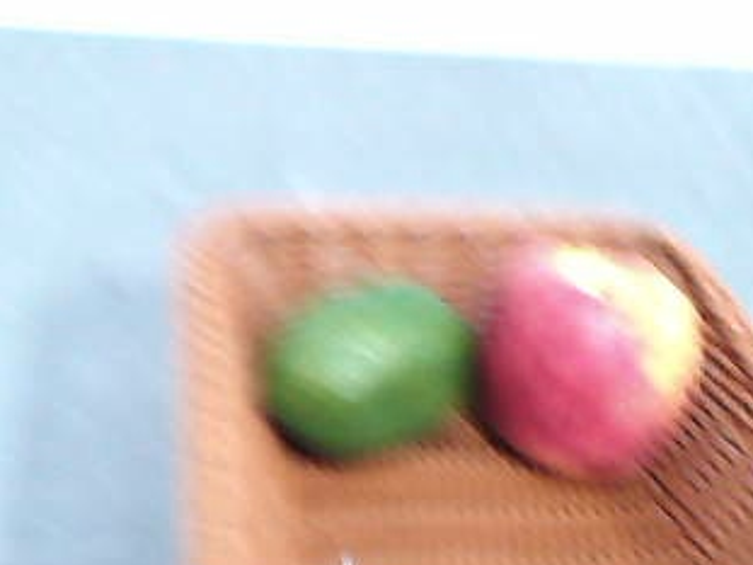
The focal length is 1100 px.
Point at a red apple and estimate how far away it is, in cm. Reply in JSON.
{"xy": [594, 350], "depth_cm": 34.7}
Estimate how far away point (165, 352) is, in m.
0.439
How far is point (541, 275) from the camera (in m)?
0.366
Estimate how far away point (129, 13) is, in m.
0.685
